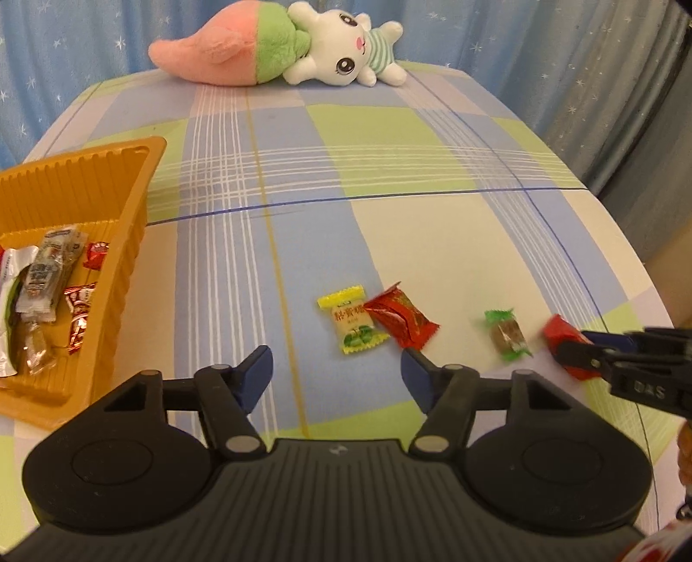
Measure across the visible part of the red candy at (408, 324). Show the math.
Actual size ≈ 4.5 cm
Opposite edges: (380, 294), (426, 343)
Size in pixels = sqrt((426 - 380)^2 + (343 - 294)^2) = 67 px
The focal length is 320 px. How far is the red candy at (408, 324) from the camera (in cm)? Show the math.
Depth = focal length * actual size / size in pixels = 320 * 4.5 / 67 = 21.5 cm
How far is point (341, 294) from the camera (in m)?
0.216
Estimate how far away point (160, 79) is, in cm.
41.1
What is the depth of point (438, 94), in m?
0.455
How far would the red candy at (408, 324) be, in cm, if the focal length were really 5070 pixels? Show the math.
Depth = focal length * actual size / size in pixels = 5070 * 4.5 / 67 = 340.5 cm
